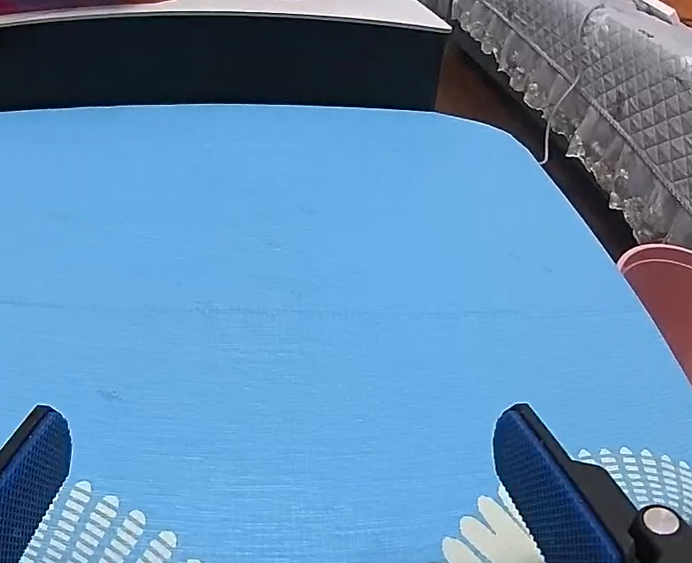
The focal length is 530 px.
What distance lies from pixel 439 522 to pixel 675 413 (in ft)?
0.60

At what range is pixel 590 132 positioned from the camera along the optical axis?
41.25 inches

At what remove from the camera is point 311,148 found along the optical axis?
0.47 meters

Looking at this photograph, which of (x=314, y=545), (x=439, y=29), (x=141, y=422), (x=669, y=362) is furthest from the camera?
(x=439, y=29)

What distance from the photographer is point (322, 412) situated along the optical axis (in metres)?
0.27

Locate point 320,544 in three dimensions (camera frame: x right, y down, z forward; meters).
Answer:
(-0.009, 0.113, 0.210)

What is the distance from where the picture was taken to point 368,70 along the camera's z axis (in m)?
0.53

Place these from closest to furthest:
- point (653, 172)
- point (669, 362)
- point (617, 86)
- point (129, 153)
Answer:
point (669, 362) < point (129, 153) < point (653, 172) < point (617, 86)

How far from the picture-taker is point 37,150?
0.42 m

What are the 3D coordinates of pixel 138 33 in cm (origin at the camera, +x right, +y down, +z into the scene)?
(-20.5, -25.1, 46.7)

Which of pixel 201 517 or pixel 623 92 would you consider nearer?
pixel 201 517

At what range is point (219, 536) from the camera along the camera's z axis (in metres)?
0.20

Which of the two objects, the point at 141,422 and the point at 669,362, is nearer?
the point at 141,422

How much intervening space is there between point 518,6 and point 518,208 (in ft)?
3.81

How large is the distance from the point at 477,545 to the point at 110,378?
0.20m

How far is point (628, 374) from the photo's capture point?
0.31m

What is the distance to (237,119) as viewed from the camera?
50.2 cm

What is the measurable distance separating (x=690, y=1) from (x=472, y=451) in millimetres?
1628

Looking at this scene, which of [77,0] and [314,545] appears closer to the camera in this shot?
[314,545]

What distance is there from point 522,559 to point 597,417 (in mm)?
107

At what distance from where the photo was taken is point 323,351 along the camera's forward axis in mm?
297

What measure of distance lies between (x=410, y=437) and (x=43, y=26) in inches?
20.21

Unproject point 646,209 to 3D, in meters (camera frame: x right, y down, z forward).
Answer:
(0.563, -0.126, 0.872)
